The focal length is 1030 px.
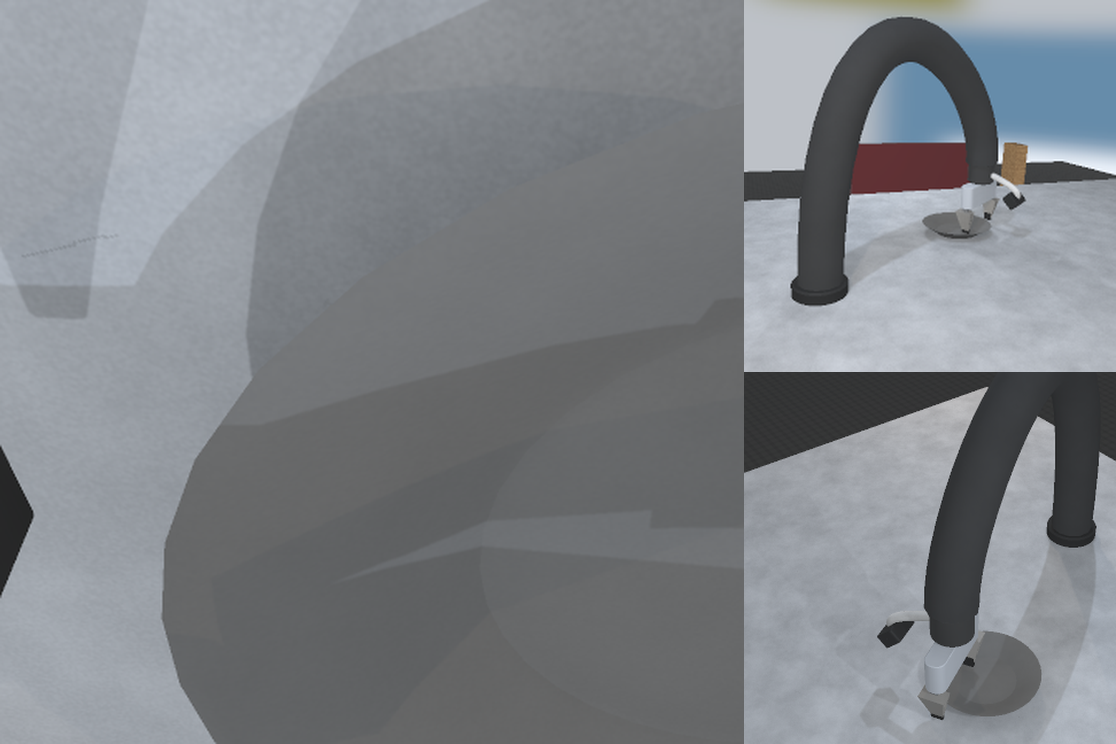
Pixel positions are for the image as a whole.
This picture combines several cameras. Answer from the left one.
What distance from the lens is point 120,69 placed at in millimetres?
97

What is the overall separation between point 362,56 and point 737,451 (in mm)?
61

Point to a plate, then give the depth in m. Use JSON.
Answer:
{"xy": [697, 443], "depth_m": 0.115}

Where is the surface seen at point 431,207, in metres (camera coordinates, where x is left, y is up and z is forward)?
(-0.006, 0.016, 0.103)

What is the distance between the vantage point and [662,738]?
16.1 centimetres

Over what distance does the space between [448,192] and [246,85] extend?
0.021m

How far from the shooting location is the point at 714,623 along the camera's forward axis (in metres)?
0.139

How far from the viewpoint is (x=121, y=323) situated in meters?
0.119

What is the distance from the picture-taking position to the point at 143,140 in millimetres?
102

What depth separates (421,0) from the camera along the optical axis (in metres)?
0.089

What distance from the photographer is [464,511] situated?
0.413 feet

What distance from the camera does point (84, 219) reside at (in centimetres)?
11.0

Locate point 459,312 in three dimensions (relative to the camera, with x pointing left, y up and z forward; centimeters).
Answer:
(-0.8, 0.5, 8.8)

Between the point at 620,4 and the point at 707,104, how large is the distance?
0.013m
